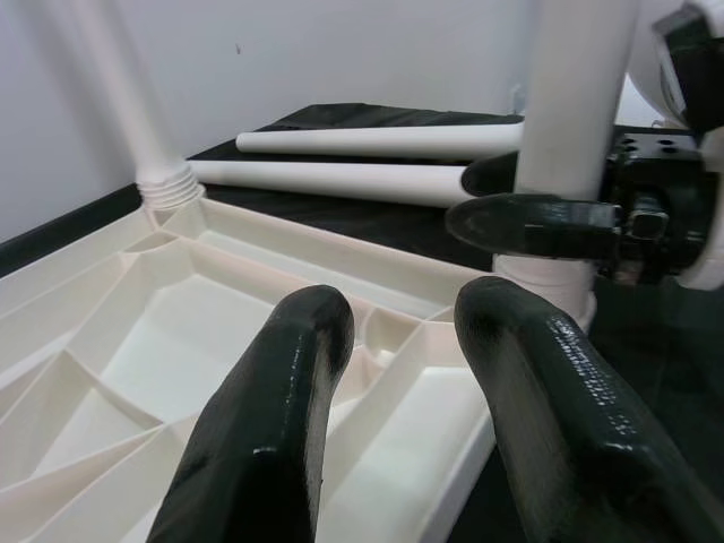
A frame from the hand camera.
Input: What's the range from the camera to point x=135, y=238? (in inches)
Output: I'd say 14.5in.
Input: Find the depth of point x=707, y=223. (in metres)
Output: It's about 0.163m away.
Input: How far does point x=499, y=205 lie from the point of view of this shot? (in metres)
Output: Around 0.190m.
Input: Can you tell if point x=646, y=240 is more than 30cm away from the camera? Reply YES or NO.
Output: NO
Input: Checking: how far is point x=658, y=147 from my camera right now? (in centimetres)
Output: It's roughly 17.7cm from the lens.
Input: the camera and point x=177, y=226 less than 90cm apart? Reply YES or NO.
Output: YES
